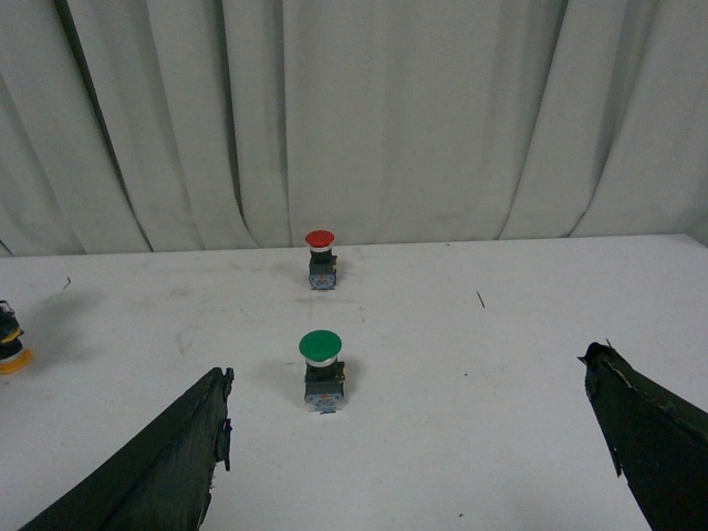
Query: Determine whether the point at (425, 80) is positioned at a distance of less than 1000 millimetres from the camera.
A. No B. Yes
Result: B
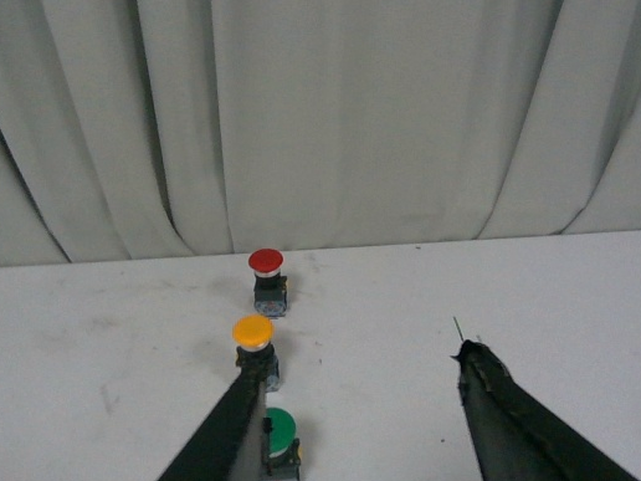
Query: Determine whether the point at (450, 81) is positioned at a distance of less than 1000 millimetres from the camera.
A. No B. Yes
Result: B
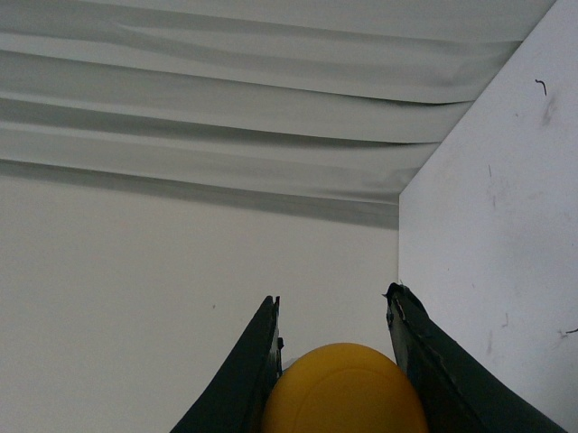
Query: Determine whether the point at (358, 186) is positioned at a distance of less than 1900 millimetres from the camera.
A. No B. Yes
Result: B
